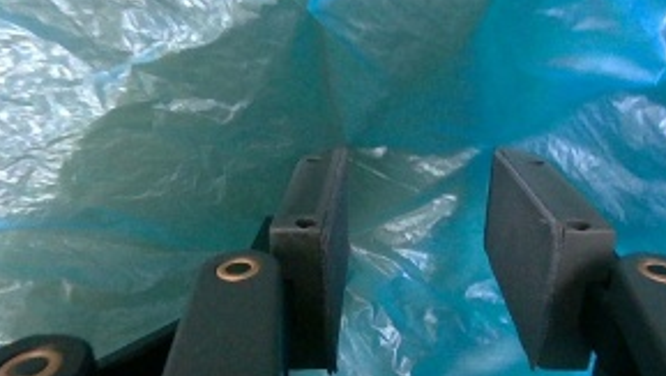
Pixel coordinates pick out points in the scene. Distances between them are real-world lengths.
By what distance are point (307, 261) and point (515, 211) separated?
4.1 centimetres

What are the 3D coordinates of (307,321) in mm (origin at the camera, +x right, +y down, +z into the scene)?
(-4, 21, 80)

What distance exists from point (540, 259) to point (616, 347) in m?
0.017

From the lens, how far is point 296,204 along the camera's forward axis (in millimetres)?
85

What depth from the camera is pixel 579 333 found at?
0.077 m

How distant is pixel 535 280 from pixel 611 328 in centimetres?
1.5

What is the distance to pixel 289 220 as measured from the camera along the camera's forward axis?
3.15 inches

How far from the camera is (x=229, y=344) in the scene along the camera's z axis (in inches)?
2.33

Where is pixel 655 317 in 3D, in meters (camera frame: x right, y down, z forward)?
(0.040, 0.016, 0.059)

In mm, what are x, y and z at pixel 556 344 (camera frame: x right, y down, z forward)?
(36, 25, 78)

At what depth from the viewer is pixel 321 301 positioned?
3.11 inches

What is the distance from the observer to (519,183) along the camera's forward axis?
0.293 feet

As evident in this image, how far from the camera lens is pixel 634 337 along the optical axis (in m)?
0.060

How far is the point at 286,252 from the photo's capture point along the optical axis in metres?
0.078

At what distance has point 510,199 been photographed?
0.093 m
